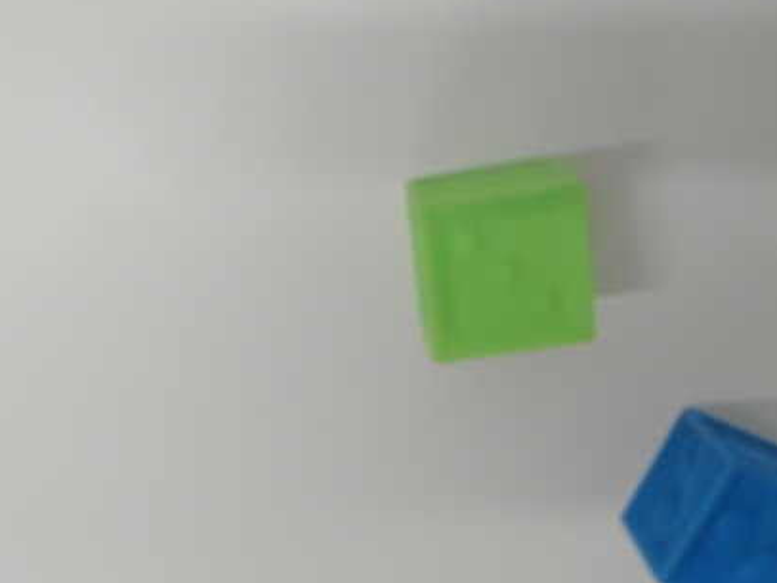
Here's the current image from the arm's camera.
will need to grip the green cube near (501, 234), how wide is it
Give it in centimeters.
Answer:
Just about 5.6 centimeters.
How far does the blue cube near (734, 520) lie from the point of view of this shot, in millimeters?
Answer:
The depth is 347 millimeters.
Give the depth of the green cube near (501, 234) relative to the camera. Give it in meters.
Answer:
It's 0.312 meters away.
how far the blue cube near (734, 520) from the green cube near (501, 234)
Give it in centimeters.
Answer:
It comes to 13.6 centimeters.
